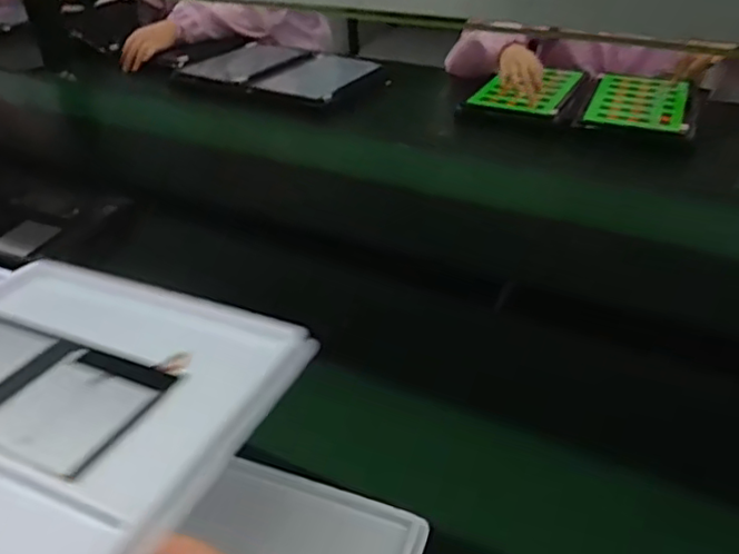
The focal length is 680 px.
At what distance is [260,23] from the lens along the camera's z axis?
5.032 feet

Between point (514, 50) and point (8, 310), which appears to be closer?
point (8, 310)

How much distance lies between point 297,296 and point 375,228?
178 mm

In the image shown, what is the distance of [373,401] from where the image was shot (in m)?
1.12

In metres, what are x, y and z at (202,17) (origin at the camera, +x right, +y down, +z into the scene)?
(-0.364, -0.564, 1.487)

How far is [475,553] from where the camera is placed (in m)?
0.48

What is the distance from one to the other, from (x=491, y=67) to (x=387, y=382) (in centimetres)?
57.0

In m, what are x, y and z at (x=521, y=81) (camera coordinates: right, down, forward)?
(0.249, -0.321, 1.124)

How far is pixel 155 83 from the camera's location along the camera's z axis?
1.47 m

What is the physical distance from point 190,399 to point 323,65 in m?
1.11

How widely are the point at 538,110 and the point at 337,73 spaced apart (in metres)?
0.47

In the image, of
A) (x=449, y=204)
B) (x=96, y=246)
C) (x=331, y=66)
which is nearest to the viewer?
(x=96, y=246)

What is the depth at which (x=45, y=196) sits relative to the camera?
3.338ft

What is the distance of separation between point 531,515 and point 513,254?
388 millimetres

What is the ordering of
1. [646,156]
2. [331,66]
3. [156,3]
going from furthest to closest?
1. [156,3]
2. [331,66]
3. [646,156]

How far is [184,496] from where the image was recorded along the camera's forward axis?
343 millimetres

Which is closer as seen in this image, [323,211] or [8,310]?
[8,310]

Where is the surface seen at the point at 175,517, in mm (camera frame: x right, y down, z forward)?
(-96, 119, 339)

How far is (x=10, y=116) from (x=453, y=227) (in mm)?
1325

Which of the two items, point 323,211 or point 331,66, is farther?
point 331,66

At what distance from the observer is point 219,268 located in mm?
1194

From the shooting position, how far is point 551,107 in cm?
110.2

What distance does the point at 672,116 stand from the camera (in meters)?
1.03
